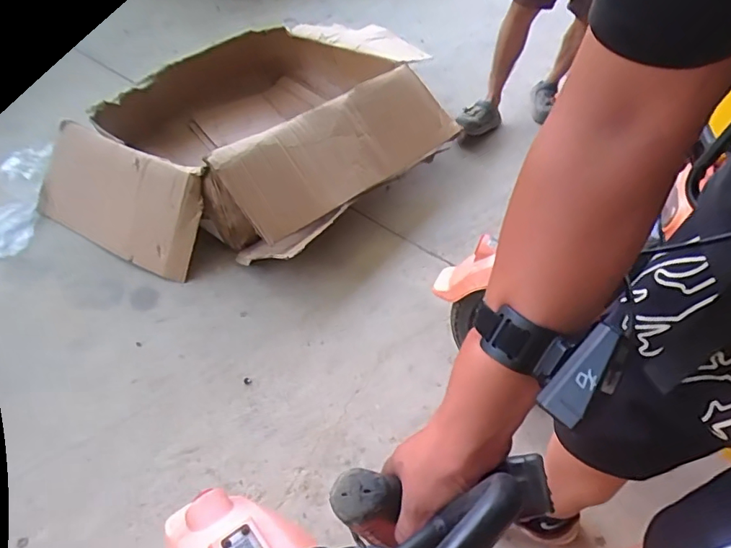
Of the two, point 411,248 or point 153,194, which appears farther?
point 411,248

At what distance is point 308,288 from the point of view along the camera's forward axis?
1271 mm

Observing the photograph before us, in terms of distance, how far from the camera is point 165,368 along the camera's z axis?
44.81 inches

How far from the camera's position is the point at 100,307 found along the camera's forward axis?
1191 millimetres

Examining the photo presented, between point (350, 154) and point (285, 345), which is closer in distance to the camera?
point (285, 345)

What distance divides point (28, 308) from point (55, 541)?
1.696 feet

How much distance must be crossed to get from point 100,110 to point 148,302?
567 mm

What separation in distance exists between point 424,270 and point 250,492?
0.725m

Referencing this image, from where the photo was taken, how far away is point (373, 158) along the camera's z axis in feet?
4.574

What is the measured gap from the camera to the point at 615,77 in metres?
0.285

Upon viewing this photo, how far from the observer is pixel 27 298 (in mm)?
1159

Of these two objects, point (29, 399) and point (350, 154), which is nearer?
point (29, 399)

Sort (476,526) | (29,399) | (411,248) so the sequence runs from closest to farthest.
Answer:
(476,526) → (29,399) → (411,248)

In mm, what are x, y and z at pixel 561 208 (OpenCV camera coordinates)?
(124, -41, 315)

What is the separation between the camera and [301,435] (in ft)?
3.555

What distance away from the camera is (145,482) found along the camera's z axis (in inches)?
38.95

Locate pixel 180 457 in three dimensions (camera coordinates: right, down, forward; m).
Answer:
(-0.381, 0.378, 1.024)

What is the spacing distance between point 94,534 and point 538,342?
0.961 meters

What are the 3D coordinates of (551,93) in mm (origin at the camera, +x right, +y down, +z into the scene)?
(688, -669, 1841)

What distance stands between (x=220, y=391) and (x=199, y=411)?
0.061m

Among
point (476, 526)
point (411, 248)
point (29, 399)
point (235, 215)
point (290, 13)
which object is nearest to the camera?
point (476, 526)

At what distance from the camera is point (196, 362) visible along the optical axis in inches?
45.51

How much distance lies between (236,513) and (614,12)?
667mm
